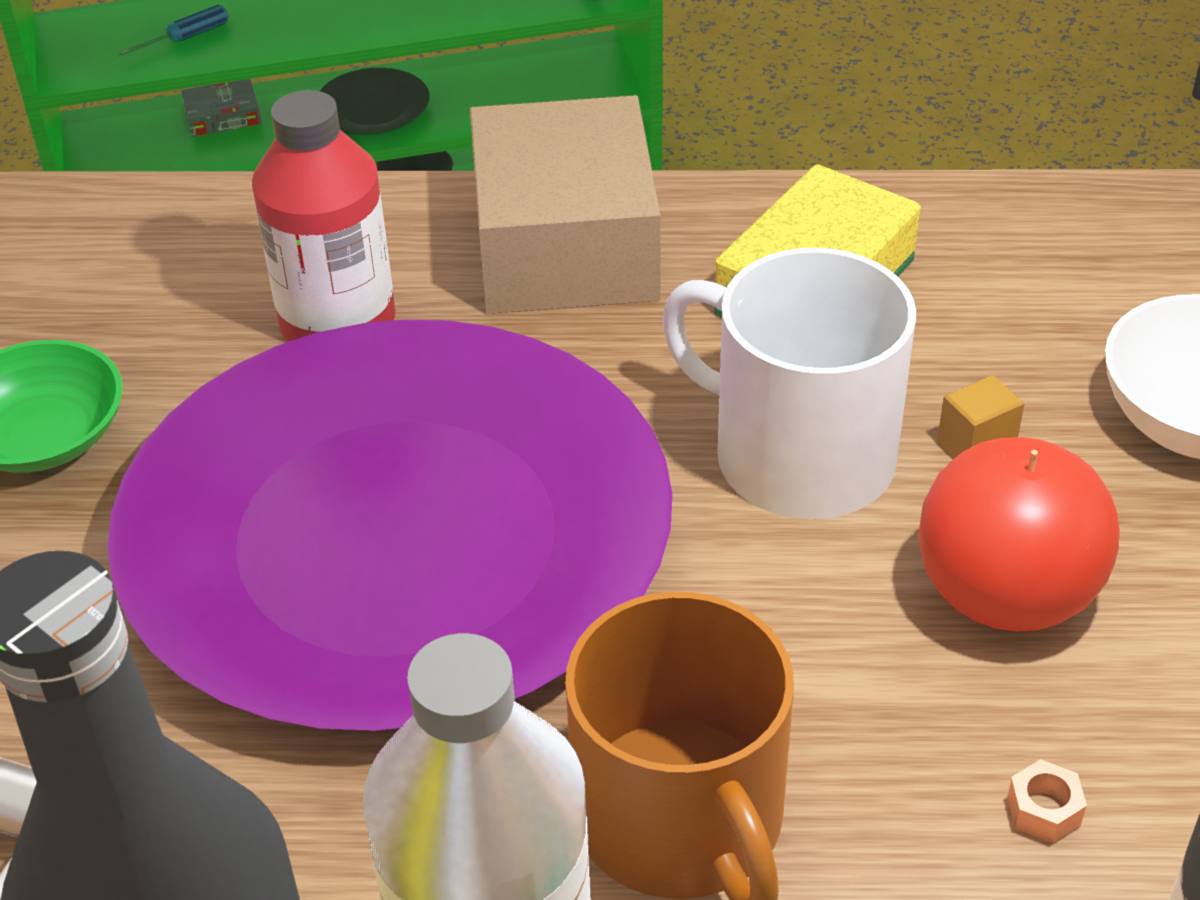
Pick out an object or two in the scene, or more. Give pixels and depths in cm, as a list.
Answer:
- block (978, 415): 83.4 cm
- mug (682, 712): 74.5 cm

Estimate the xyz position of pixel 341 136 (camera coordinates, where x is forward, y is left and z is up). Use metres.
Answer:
(0.866, 0.121, 0.147)

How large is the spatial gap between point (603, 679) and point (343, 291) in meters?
0.28

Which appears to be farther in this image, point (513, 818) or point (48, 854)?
point (513, 818)

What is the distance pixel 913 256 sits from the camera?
959 millimetres

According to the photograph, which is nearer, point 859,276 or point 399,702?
point 399,702

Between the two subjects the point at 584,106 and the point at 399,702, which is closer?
the point at 399,702

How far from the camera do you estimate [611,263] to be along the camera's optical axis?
0.92 m

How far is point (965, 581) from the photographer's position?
74.9 cm

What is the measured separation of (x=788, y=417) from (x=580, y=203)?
7.26 inches

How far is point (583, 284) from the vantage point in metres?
0.93

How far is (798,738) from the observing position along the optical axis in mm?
748

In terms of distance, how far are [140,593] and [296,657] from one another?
7.3cm

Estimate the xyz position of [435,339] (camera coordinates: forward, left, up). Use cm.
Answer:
(89.7, 8.0, 5.4)

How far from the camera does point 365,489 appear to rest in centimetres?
84.8

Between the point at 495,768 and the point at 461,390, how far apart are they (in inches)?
14.44

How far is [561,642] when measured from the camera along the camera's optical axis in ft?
2.51

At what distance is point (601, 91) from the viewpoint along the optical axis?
7.503 feet
